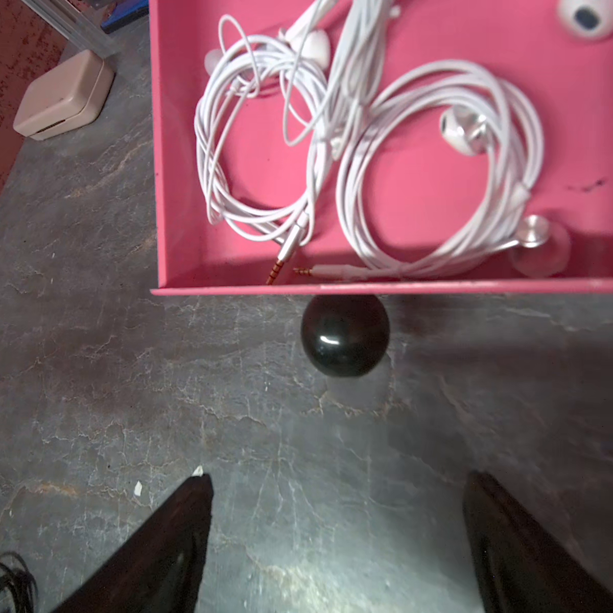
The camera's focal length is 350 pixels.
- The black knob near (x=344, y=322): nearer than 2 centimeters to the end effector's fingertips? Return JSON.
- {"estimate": false}
